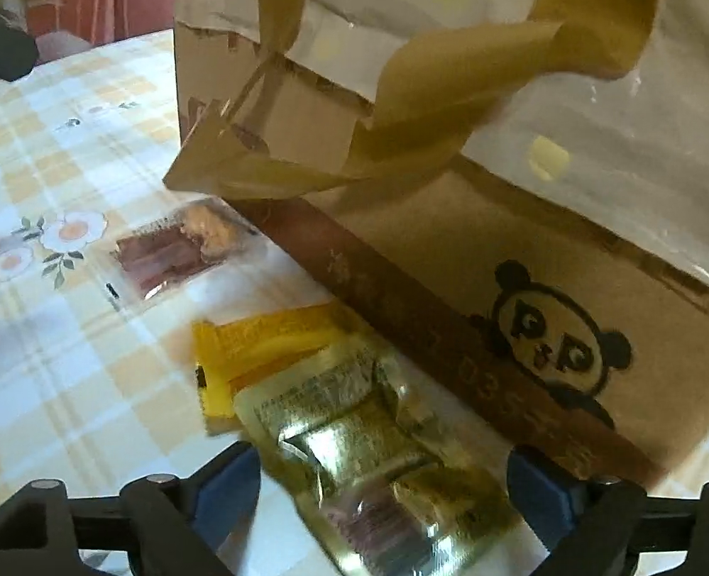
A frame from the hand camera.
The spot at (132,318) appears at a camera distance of 202 mm.
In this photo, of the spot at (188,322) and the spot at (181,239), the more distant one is the spot at (181,239).
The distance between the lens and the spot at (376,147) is 136 mm.
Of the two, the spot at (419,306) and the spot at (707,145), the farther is the spot at (419,306).
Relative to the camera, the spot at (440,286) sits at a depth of 165 mm.
